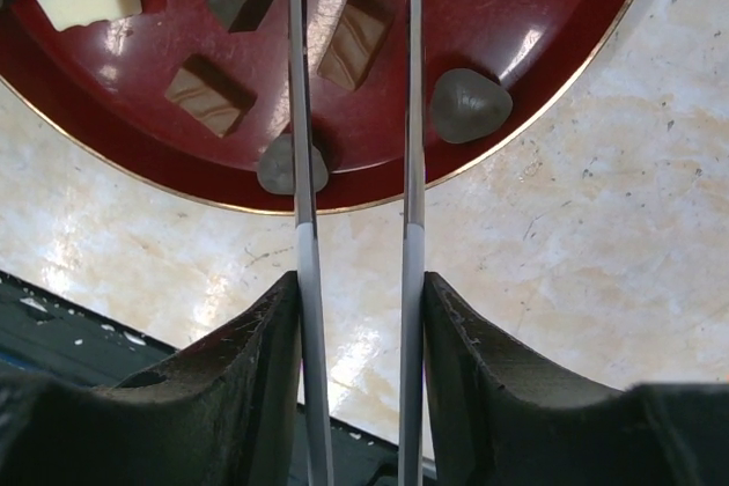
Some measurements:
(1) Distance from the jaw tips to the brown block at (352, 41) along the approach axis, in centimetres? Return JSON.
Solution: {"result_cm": 10.7}
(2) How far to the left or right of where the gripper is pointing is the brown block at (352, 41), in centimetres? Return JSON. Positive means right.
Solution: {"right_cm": -0.6}
